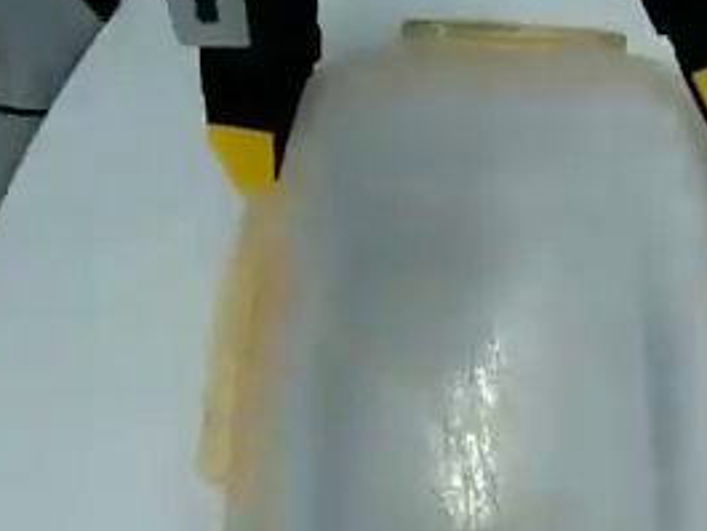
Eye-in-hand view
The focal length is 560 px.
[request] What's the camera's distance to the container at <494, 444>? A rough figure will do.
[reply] Around 10 cm.
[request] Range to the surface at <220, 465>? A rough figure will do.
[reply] It's 17 cm away.
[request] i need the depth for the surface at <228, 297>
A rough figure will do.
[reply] The surface at <228, 297> sits about 21 cm away.
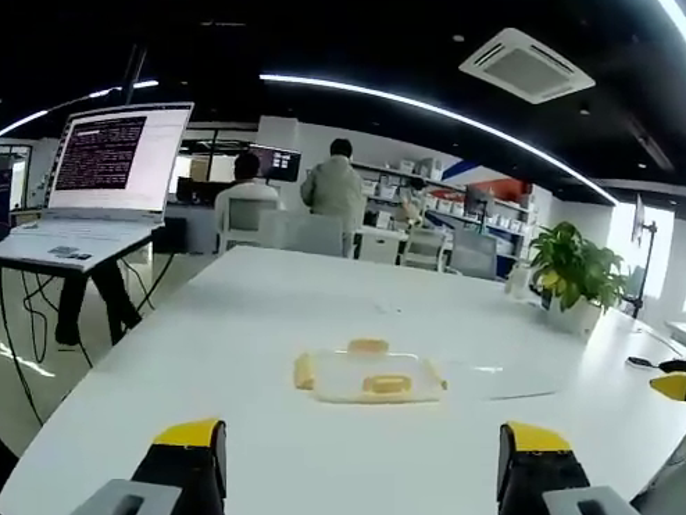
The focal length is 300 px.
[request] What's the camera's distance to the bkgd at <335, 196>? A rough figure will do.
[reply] Around 264 cm.
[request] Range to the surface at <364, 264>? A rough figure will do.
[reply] It's 120 cm away.
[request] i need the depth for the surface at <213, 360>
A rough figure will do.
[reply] The surface at <213, 360> sits about 35 cm away.
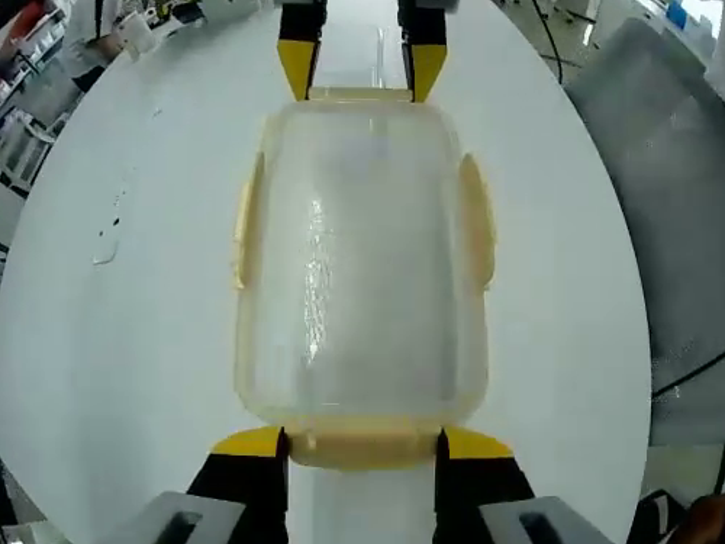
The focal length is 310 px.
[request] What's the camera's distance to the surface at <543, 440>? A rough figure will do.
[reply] Around 18 cm.
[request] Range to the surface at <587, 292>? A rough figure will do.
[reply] It's 21 cm away.
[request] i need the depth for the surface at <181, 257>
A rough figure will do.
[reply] The surface at <181, 257> sits about 28 cm away.
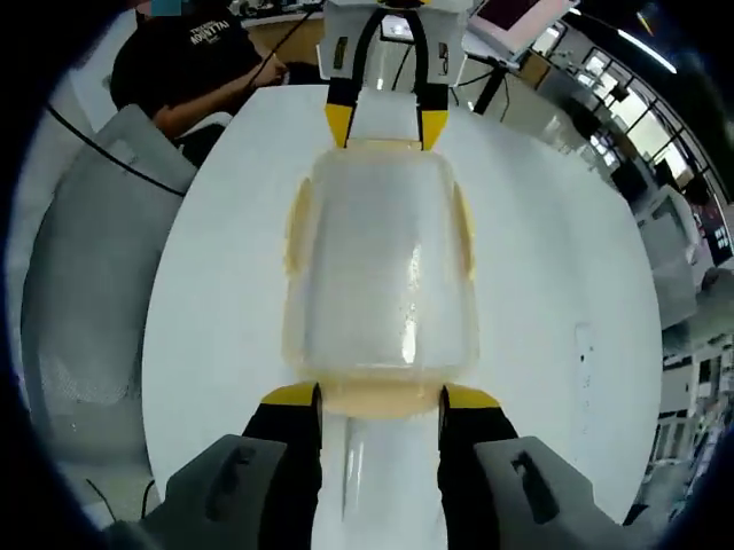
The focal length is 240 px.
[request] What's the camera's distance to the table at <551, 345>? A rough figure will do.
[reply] Around 26 cm.
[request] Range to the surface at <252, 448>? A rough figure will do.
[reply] It's 5 cm away.
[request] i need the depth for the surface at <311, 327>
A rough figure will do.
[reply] The surface at <311, 327> sits about 12 cm away.
